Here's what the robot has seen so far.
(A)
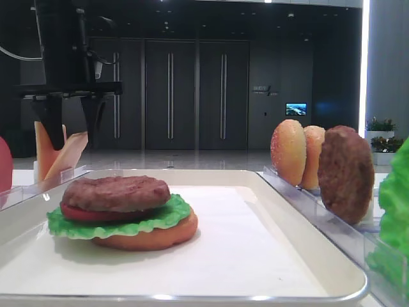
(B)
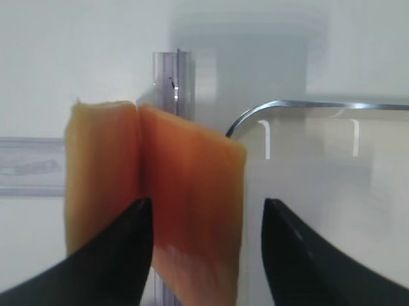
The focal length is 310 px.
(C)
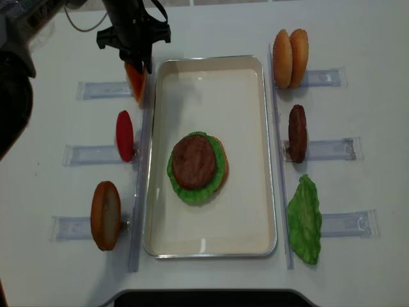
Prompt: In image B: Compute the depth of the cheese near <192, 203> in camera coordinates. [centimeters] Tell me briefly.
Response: About 11.8 cm.

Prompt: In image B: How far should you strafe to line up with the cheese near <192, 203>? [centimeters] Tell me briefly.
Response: 0.6 cm left, approximately.

